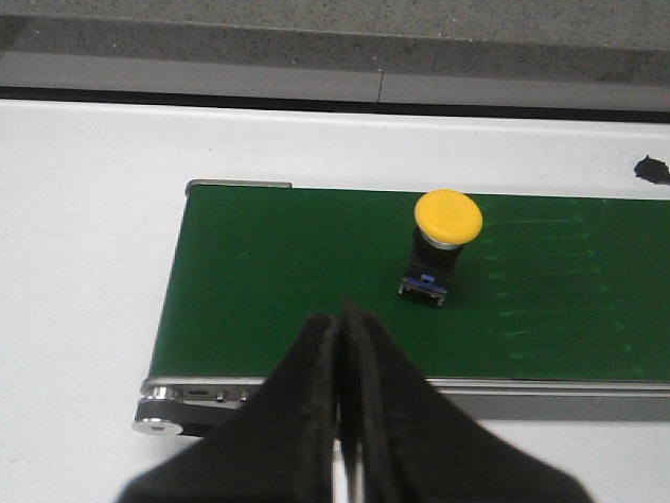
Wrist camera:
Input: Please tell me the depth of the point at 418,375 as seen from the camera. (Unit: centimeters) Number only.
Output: 8.5
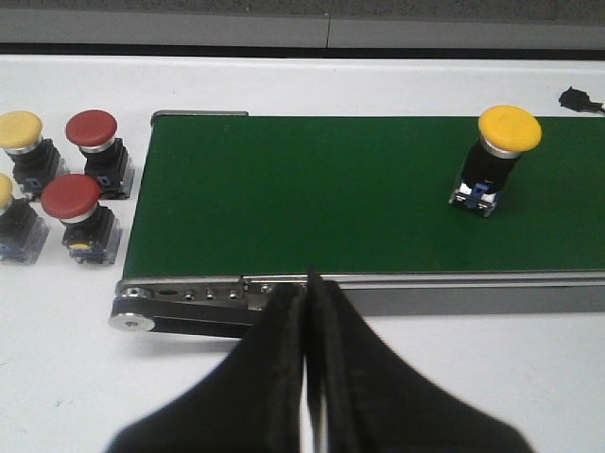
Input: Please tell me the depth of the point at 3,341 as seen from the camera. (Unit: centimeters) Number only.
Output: 34.0
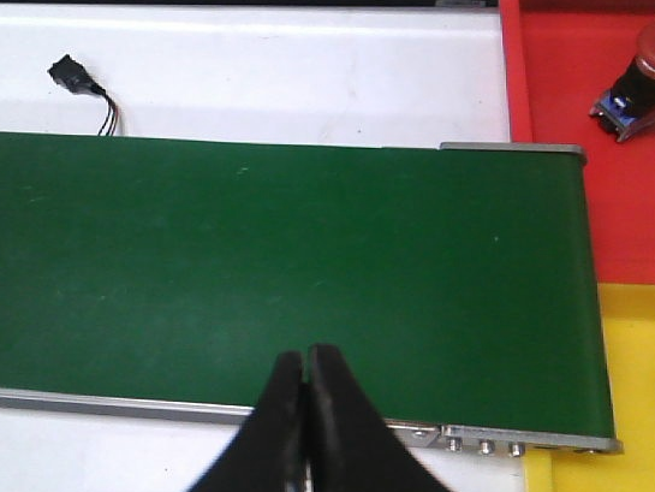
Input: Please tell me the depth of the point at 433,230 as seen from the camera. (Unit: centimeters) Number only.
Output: 31.2
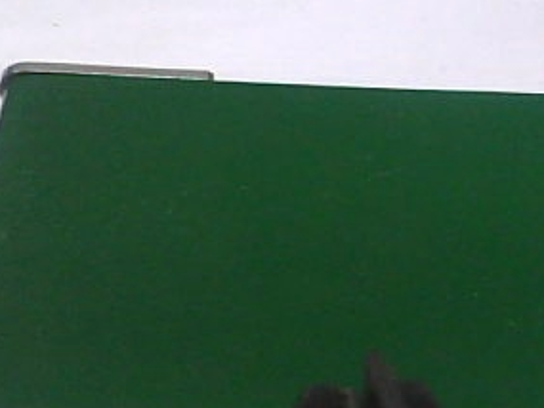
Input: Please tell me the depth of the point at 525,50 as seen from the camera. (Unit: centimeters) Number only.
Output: 49.6
